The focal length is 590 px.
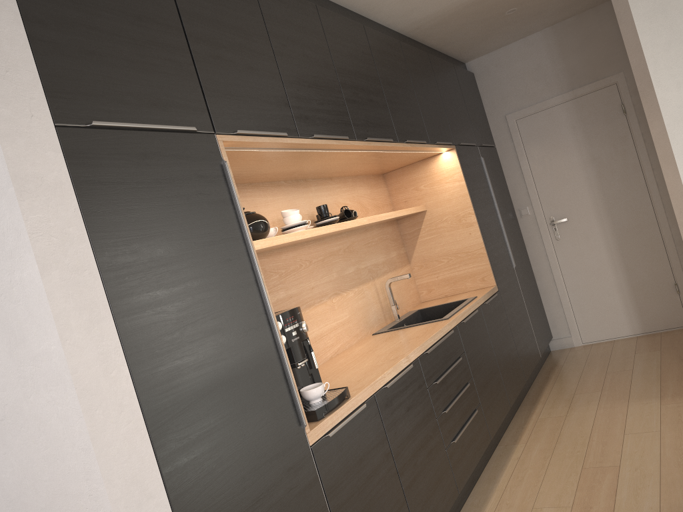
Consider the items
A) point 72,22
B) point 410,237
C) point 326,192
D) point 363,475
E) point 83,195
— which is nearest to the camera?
point 83,195

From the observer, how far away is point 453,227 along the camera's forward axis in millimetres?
4320

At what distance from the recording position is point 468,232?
168 inches

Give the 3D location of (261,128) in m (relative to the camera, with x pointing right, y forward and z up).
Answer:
(-0.30, 2.21, 0.48)

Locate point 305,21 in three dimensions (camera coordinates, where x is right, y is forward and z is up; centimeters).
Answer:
(-17, 273, 108)

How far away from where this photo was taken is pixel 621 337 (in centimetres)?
504

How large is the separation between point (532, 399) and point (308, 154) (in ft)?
8.49

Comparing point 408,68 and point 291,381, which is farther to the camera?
point 408,68

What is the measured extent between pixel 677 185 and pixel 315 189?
206 centimetres

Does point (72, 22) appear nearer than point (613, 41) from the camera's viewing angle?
Yes

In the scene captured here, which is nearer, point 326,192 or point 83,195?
point 83,195

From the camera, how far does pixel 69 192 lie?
143 centimetres

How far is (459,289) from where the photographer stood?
437cm

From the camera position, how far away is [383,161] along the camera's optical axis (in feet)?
12.3

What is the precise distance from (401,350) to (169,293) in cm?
155

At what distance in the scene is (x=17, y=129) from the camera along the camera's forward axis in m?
1.36

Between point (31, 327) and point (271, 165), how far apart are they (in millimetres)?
1545

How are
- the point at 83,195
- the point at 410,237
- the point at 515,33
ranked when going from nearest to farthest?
the point at 83,195 < the point at 410,237 < the point at 515,33

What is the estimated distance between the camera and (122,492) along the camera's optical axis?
1350mm

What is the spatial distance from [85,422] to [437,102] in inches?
135

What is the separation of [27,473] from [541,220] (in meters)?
4.60

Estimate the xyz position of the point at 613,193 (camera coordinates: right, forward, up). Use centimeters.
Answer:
(226, 490, 52)

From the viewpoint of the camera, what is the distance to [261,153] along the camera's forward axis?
7.82 feet
